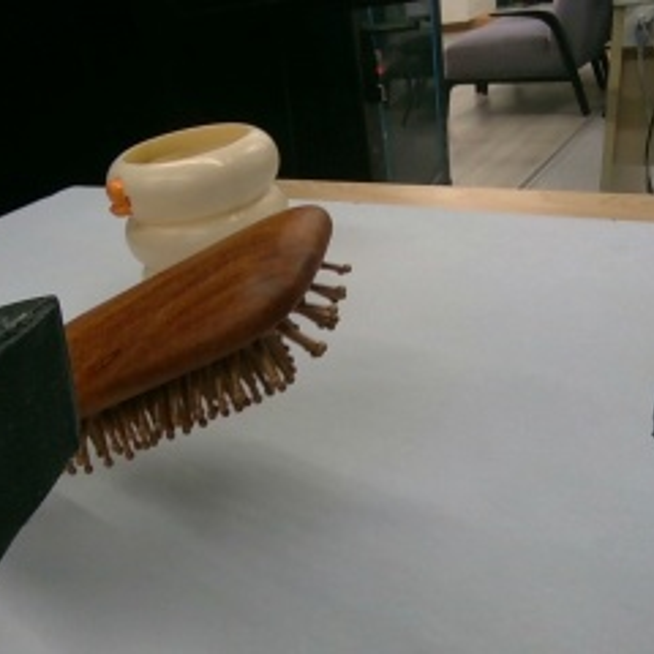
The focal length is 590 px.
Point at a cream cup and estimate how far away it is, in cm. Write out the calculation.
Location: (192, 192)
Endpoints: (126, 218), (273, 146)
Span in pixels = √((273 − 126)² + (218 − 146)²) = 164 px
True span ≈ 9.4 cm
Depth = focal length × true span ÷ span in pixels = 590 × 9.4 ÷ 164 = 33.8 cm
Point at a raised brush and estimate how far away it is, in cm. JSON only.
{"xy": [197, 314], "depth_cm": 17.3}
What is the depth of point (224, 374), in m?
0.181
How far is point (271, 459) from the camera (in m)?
0.255
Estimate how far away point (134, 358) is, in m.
0.176
